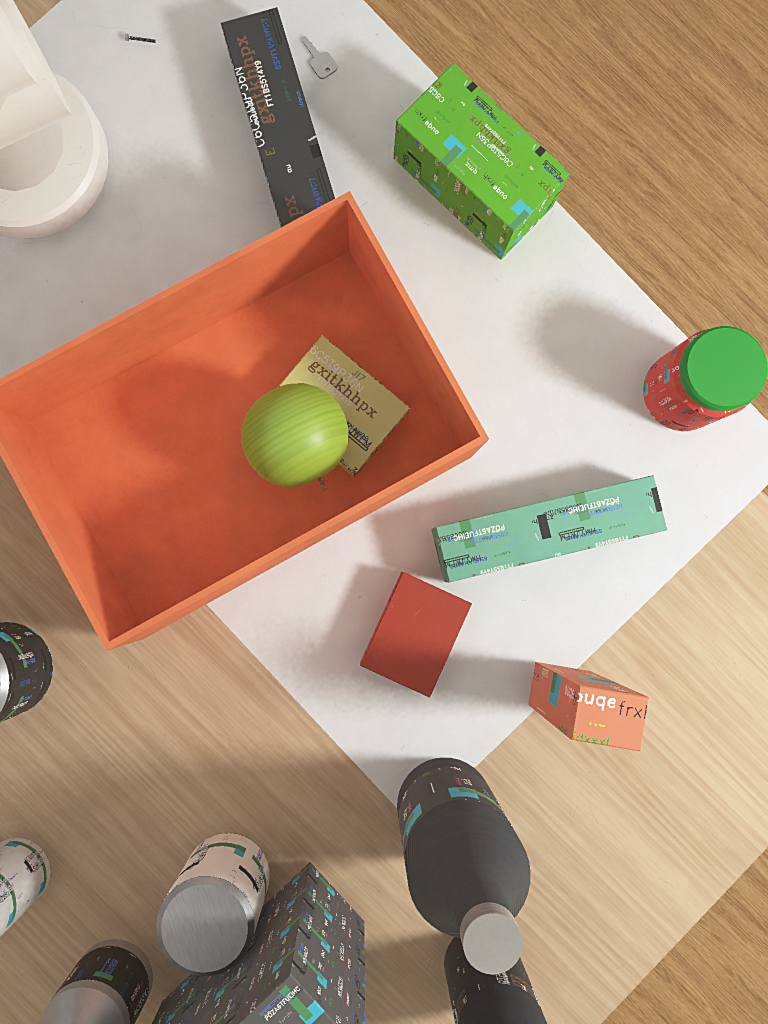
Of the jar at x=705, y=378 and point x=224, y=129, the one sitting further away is point x=224, y=129.
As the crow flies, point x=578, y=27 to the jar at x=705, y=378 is 127.1 cm.
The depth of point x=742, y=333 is 73.4 cm.
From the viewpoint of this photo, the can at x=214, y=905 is 68.8 cm away.
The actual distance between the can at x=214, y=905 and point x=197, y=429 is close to 35.9 cm.
